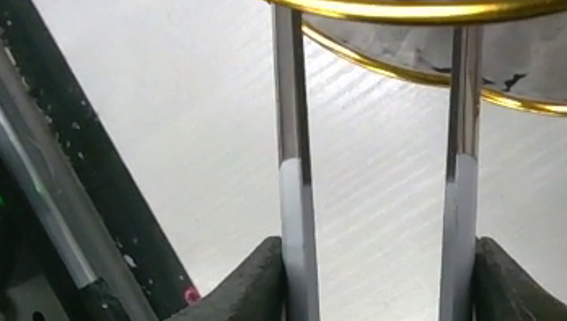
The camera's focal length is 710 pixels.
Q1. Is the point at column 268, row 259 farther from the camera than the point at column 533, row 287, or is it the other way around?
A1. the point at column 268, row 259

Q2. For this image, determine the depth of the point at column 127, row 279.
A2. roughly 0.296m

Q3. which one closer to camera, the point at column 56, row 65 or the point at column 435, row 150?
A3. the point at column 435, row 150

